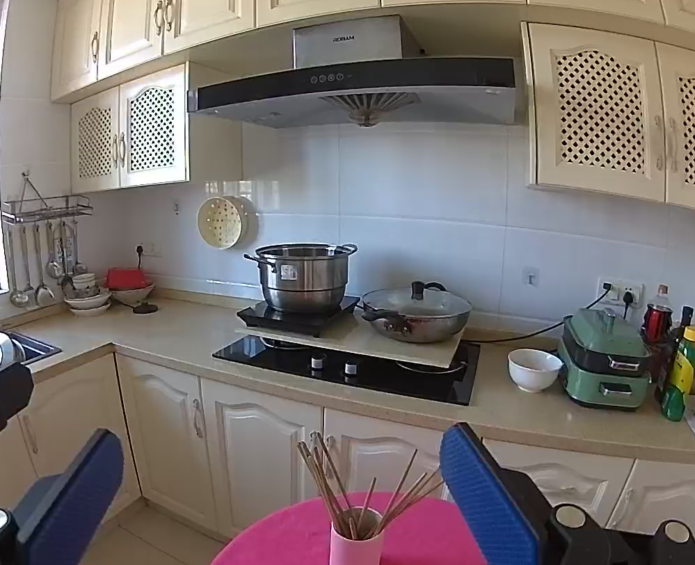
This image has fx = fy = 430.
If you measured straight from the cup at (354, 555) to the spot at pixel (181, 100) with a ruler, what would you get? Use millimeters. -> ~1456 millimeters
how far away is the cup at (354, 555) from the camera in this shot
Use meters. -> ~0.538 meters
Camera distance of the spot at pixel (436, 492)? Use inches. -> ~38.7 inches
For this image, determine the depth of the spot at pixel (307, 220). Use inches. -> ~63.8 inches
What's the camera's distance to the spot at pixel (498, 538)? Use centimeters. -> ~8.3 centimeters
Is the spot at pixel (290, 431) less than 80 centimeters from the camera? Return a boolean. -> false
